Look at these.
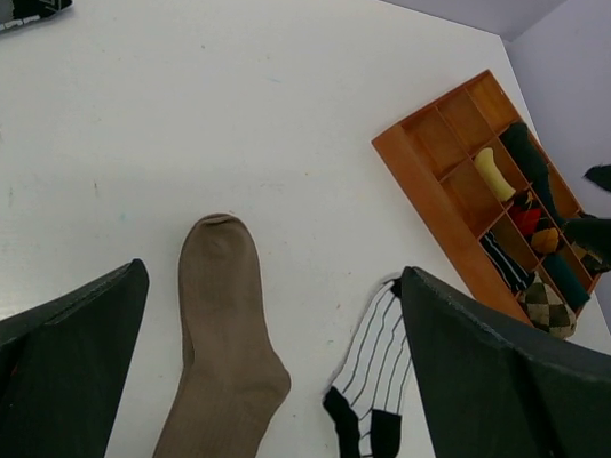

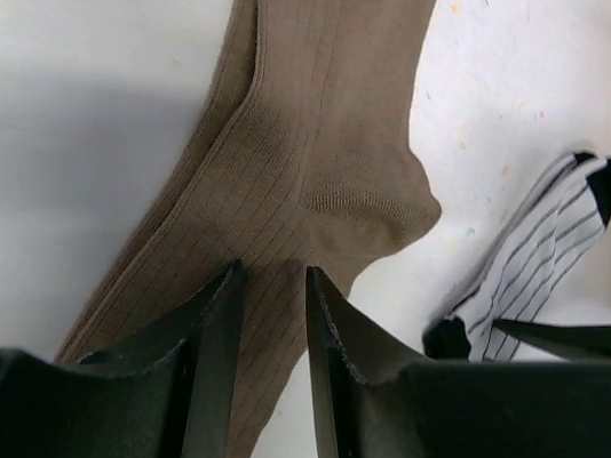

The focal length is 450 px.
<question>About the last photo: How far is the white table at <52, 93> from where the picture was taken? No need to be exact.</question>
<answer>4 inches</answer>
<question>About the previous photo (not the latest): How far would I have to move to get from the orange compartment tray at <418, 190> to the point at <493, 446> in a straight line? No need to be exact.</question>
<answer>20 inches</answer>
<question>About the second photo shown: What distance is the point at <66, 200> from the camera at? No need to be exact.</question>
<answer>5 inches</answer>
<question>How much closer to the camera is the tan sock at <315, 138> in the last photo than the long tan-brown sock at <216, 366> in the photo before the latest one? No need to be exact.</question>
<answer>9 inches</answer>
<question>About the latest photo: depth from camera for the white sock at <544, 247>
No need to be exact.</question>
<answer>10 inches</answer>
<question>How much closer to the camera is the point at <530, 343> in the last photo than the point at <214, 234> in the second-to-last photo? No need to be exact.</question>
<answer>7 inches</answer>
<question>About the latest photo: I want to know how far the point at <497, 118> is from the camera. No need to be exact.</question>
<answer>9 inches</answer>
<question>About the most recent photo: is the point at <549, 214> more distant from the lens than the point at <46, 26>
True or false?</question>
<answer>true</answer>
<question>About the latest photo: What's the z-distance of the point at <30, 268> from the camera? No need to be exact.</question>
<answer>5 inches</answer>
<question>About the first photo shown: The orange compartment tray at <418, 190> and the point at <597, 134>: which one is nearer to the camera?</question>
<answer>the orange compartment tray at <418, 190></answer>
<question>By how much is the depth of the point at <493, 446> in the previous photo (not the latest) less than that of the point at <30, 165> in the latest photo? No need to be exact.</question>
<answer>1 inch</answer>
